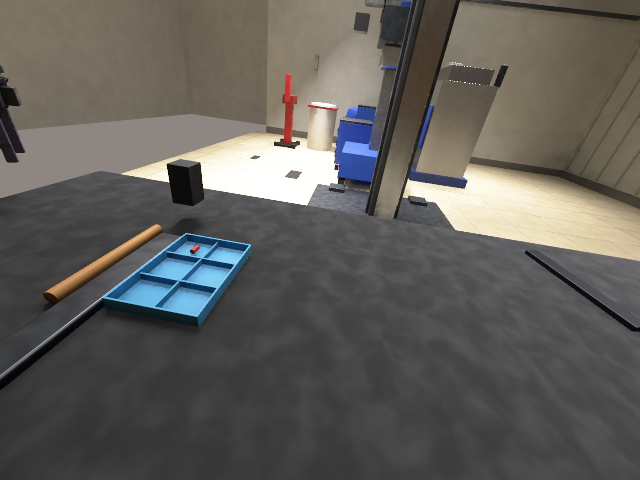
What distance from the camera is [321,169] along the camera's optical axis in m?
4.70

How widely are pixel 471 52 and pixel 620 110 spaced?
3.46 meters

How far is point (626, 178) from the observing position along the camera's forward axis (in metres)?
5.36

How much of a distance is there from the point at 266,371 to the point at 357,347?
0.420ft

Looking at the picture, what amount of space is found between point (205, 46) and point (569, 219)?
1024.1cm

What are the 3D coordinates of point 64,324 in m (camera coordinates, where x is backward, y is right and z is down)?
(-0.326, -0.322, 0.107)

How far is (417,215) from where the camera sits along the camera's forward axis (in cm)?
310.9

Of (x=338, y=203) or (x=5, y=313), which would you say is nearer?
(x=5, y=313)

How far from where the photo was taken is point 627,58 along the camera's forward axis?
5.75 m

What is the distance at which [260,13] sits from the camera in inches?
296.29

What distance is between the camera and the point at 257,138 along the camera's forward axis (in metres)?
6.60

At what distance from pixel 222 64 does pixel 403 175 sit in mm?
8539

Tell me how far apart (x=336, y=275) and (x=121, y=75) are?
856.1 centimetres

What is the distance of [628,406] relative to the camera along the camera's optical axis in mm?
337

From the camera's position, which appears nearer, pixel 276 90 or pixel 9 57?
pixel 9 57

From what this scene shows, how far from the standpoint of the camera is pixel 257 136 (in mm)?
6851

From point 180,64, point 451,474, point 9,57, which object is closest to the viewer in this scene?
point 451,474

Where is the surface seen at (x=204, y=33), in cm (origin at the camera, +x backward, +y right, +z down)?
(-794.8, -354.8, -634.3)

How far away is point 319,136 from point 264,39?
4.42 metres

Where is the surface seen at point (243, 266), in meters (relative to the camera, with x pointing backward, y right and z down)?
(-0.494, -0.146, 0.051)

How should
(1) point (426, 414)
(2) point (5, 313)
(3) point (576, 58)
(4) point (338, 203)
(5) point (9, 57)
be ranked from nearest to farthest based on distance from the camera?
(1) point (426, 414)
(2) point (5, 313)
(4) point (338, 203)
(5) point (9, 57)
(3) point (576, 58)

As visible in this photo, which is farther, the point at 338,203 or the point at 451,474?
the point at 338,203

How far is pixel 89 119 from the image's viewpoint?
5.71 meters
